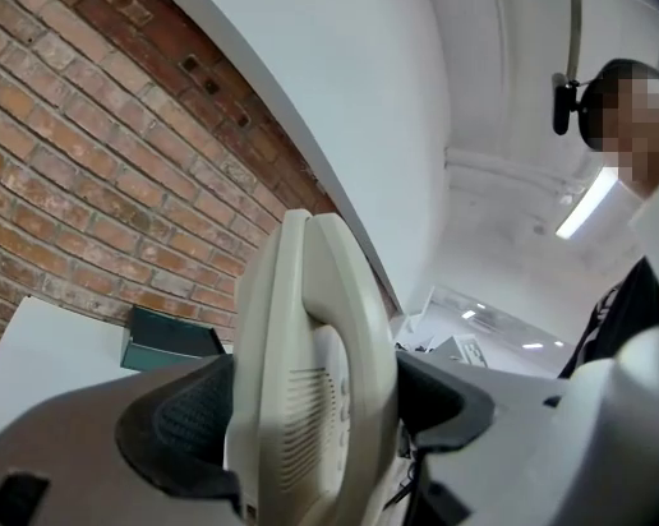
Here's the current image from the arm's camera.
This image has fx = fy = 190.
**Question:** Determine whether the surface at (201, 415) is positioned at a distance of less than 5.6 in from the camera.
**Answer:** yes

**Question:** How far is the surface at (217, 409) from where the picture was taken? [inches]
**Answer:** 2.7

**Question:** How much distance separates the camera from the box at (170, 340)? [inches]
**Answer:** 13.8

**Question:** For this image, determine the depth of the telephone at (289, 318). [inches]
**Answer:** 3.4

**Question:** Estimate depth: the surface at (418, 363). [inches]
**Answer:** 3.0

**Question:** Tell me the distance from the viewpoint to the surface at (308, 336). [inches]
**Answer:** 3.7

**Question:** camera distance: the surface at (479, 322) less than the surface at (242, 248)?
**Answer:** no

